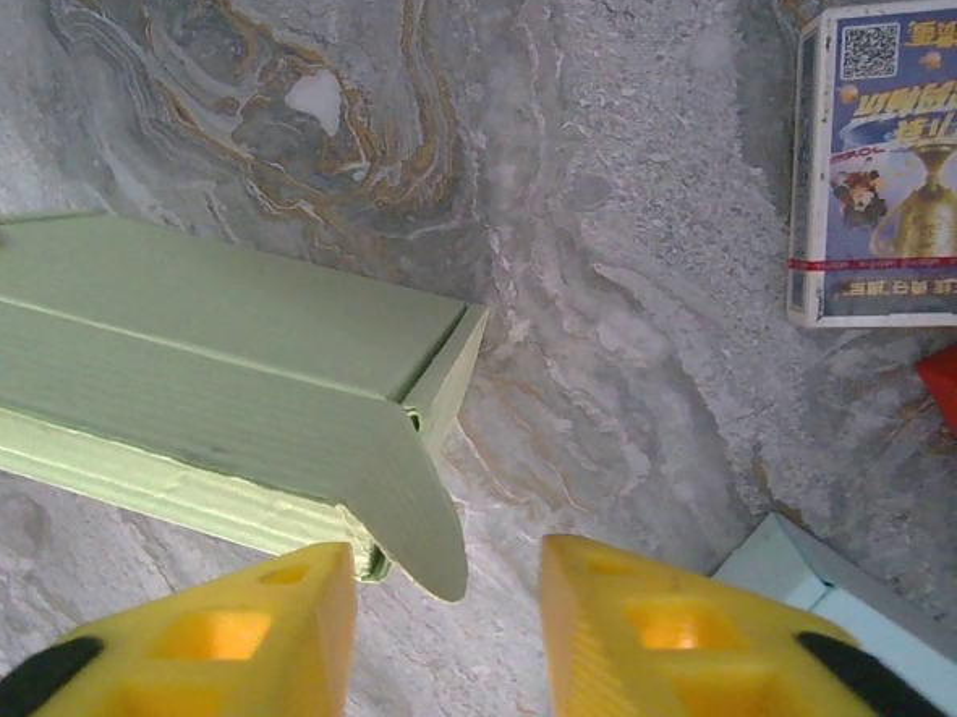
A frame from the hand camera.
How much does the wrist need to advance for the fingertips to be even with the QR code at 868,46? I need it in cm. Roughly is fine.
Estimated 12 cm.
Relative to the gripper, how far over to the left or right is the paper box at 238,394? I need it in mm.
About 38 mm to the left.
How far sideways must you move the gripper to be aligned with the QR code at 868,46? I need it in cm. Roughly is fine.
Around 12 cm to the right.
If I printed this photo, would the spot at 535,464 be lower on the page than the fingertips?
No.
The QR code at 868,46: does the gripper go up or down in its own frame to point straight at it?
Shift up.
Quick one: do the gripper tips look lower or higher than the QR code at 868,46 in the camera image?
In the camera image, the gripper tips appear lower than the QR code at 868,46.
